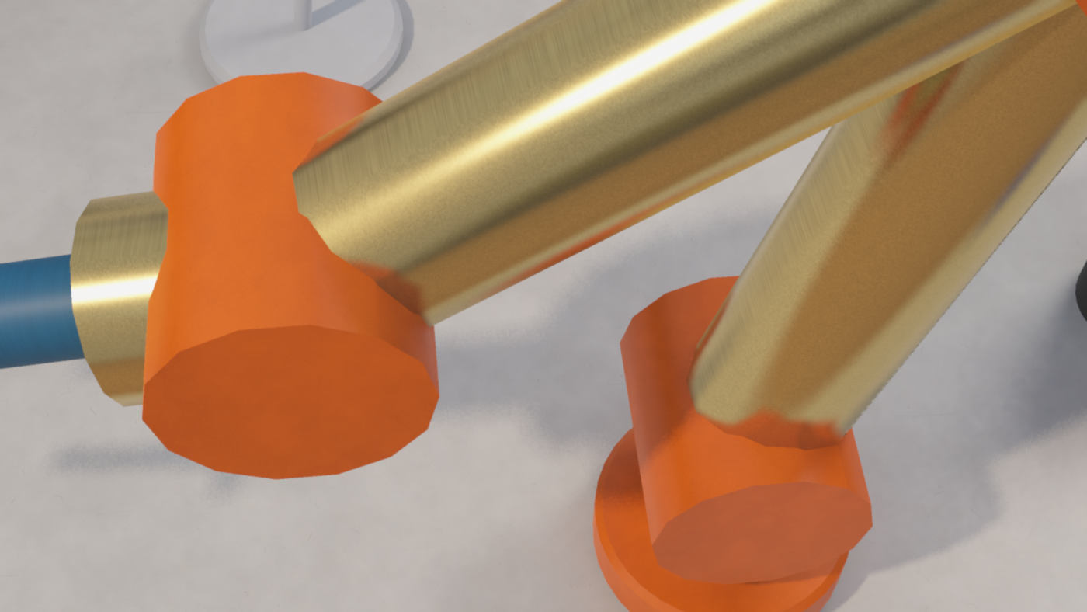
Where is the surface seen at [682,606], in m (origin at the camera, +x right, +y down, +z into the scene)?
(0.072, 0.156, 0.815)

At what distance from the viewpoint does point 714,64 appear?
50.0 cm

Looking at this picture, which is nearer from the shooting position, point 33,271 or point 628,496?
point 33,271

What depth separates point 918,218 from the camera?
589mm

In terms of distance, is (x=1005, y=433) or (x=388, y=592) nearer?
(x=388, y=592)

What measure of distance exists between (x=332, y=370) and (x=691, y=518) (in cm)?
23.8

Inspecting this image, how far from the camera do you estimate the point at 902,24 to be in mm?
487

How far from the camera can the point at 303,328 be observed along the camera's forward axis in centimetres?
52.8

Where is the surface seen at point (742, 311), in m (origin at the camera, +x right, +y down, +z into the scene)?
(0.088, 0.003, 0.689)

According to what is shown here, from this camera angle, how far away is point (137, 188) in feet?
3.33

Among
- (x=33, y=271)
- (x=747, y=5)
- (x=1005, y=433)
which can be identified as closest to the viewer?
(x=747, y=5)

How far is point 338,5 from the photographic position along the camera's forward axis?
1.08 m

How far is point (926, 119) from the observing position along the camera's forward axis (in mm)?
560

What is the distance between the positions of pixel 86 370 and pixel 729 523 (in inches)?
16.38

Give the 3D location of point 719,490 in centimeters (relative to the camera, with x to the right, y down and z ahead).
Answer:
(8.0, 8.4, 71.1)

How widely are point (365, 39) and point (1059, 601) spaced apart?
569 millimetres

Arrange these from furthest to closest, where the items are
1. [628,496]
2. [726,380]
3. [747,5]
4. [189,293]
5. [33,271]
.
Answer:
[628,496] → [726,380] → [33,271] → [189,293] → [747,5]

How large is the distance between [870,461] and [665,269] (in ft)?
0.58

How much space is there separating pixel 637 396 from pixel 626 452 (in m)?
0.10

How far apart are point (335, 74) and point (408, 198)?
0.53m

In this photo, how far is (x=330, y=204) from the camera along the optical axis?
1.802 ft

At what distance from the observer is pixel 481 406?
0.92 meters
